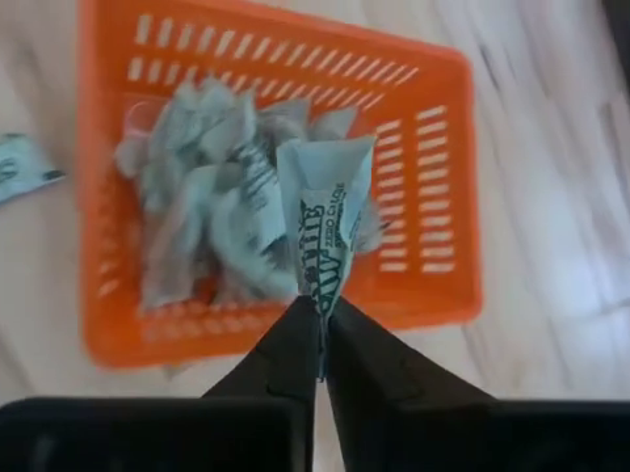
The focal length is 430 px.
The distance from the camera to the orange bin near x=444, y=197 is 19 cm.
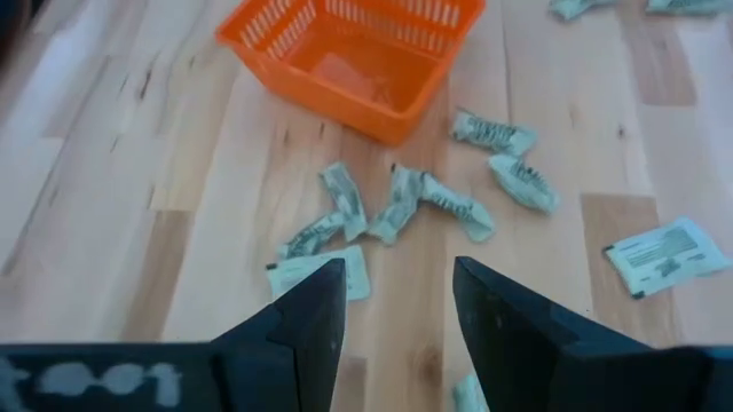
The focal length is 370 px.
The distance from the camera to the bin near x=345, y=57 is 31 cm.
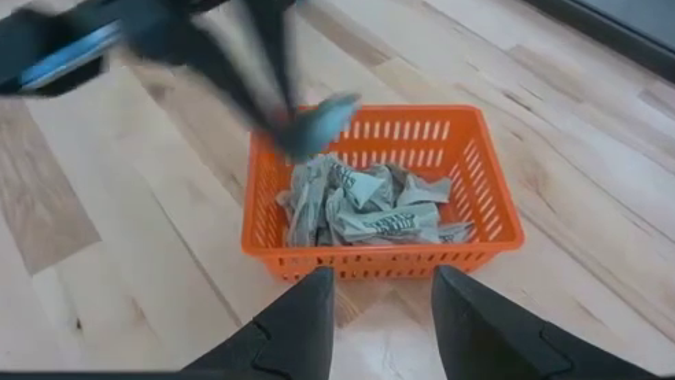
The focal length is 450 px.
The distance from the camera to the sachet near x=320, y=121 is 20 cm.
